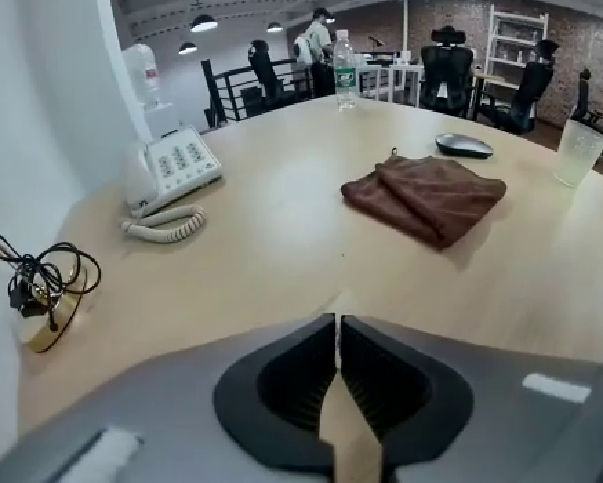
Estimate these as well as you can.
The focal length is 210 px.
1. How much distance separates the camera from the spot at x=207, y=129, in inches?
187 inches
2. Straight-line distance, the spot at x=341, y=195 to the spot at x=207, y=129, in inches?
230 inches
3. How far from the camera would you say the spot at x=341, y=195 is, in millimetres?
249 millimetres
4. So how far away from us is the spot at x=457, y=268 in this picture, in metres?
0.15 metres
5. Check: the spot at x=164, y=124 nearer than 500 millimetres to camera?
nope
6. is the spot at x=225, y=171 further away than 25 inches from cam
nope
